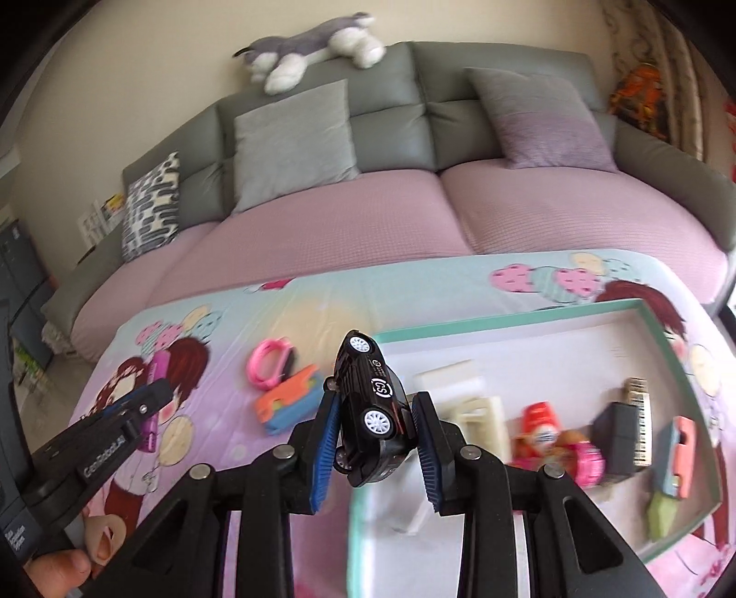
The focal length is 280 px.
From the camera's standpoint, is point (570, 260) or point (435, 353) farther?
point (570, 260)

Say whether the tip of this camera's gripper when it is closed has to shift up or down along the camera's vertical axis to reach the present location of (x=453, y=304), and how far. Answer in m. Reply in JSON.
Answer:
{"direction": "up", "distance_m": 0.058}

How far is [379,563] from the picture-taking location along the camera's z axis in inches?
5.52

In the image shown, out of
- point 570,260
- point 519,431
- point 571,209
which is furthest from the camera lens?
point 571,209

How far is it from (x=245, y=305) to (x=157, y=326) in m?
0.207

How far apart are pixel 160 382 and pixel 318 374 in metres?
0.137

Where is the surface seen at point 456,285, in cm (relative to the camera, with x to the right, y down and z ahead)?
(9.5, -4.5, 31.4)

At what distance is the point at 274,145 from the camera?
0.677 meters

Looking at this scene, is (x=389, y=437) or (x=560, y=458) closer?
(x=389, y=437)

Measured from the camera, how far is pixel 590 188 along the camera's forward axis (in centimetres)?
45.0

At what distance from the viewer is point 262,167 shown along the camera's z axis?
0.693 meters

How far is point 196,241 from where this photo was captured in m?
0.794

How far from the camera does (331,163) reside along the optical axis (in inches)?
27.15

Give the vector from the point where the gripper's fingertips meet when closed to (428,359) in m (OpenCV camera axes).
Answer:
(0.049, -0.006, 0.120)

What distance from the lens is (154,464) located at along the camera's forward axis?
0.219 m

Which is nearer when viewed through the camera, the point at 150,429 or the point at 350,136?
the point at 150,429

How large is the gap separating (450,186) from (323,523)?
739 mm

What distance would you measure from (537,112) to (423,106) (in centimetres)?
38.0

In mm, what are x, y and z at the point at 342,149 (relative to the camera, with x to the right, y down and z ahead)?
(-88, -499, 688)

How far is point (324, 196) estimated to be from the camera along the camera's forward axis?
643mm

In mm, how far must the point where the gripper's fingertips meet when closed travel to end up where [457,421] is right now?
84

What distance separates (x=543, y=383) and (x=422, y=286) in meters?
0.177

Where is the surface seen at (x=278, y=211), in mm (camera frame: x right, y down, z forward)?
(-240, -287, 647)

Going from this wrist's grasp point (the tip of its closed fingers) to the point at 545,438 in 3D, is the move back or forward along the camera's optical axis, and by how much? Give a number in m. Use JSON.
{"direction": "forward", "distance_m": 0.023}

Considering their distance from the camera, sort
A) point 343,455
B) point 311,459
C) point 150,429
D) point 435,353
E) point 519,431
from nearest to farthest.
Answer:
point 311,459, point 343,455, point 150,429, point 519,431, point 435,353

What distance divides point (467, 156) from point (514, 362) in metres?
0.767

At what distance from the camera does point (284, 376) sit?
263mm
